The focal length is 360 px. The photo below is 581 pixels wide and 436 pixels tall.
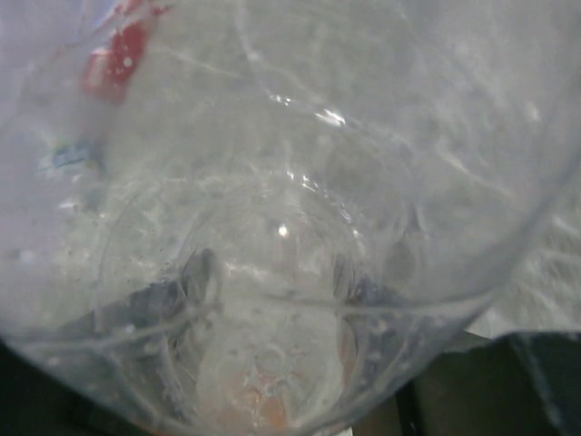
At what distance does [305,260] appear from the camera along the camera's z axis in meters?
0.32

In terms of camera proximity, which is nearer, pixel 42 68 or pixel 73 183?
pixel 73 183

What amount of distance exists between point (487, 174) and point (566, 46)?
0.11 metres

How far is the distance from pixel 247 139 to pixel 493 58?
0.760 ft

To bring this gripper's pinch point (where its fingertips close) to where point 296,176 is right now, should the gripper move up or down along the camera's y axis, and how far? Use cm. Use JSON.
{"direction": "up", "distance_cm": 6.2}

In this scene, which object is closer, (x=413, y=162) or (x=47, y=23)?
(x=413, y=162)

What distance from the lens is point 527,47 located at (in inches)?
10.96

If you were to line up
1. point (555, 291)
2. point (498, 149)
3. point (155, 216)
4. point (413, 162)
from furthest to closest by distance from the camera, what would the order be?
point (155, 216)
point (413, 162)
point (498, 149)
point (555, 291)

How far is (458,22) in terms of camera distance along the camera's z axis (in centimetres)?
30.9

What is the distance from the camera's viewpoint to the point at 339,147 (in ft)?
1.15

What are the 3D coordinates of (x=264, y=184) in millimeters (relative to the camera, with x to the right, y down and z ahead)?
(-25, -35, 357)

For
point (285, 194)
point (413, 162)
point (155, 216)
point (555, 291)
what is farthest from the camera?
point (285, 194)

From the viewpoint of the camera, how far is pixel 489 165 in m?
0.28

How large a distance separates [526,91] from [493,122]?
32 mm

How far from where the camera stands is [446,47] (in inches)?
12.17

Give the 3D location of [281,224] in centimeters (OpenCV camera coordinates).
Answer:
(-0.7, 0.4, 33.9)

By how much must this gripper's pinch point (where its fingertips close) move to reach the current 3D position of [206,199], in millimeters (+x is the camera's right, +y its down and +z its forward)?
(-73, -38, 191)

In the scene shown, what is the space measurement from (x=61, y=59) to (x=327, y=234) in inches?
13.79

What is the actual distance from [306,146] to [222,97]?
122 mm

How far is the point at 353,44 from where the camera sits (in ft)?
1.16

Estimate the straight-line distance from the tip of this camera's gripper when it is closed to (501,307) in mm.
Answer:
195

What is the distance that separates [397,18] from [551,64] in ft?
0.46

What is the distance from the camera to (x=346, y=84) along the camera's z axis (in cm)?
34.8

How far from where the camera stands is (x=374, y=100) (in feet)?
1.09

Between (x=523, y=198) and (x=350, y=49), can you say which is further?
(x=350, y=49)

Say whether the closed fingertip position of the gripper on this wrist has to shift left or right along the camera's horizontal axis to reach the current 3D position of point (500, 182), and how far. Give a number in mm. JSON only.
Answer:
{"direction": "right", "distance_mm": 167}

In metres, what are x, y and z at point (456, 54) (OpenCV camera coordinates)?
(0.144, -0.143, 0.304)
